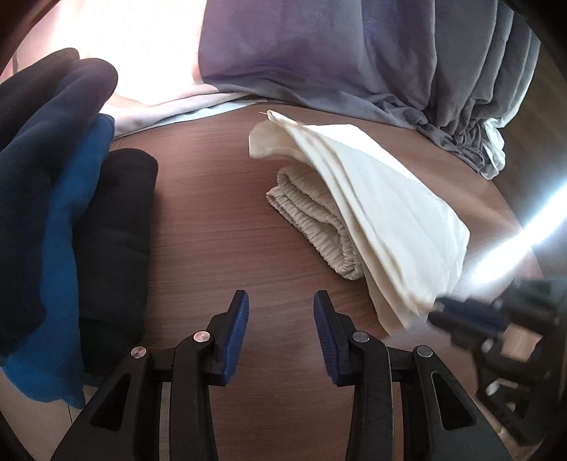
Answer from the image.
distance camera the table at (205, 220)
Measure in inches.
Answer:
7.5
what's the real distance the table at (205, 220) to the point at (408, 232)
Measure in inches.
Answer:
6.9
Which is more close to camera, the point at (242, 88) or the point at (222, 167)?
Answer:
point at (222, 167)
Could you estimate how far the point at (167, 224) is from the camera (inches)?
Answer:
7.2
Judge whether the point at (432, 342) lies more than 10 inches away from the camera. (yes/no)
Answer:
No
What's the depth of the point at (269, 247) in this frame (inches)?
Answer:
7.3
